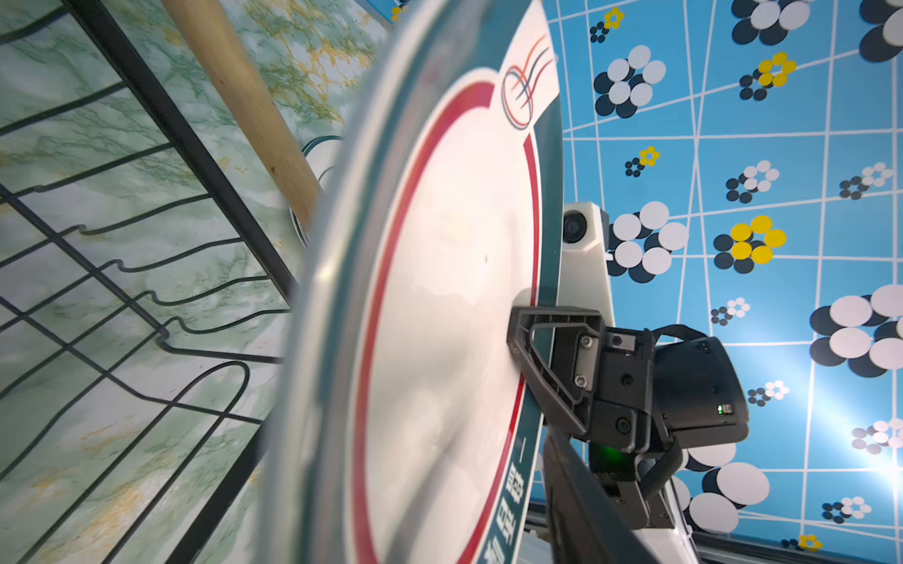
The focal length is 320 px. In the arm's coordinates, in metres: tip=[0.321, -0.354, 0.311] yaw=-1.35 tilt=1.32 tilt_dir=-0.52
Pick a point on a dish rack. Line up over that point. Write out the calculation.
Dish rack: pixel (211, 177)
Spot straight below the gripper: (10, 415)
Offset right in the picture ≈ -0.015 m (as if seen from straight overhead; perspective puts the point's pixel right of the landing spot)
Offset up in the picture ≈ 0.108 m
Picture right, in the arm's axes = (cos(yaw), sin(yaw)) = (cos(-1.35), sin(-1.35)) = (0.219, -0.976)
Picture up, in the arm's axes = (-sin(yaw), cos(yaw)) = (0.976, 0.219)
Move = offset right × picture right + offset up × picture up = -0.015 × (0.219, -0.976) + 0.108 × (0.976, 0.219) = (0.102, 0.038) m
Goal = tip + move = (0.321, -0.354) + (0.102, 0.038) = (0.423, -0.316) m
Distance to move = √(0.102² + 0.038²) = 0.109 m
Lined up already (within 0.02 m)? 0.109 ≥ 0.02, so no
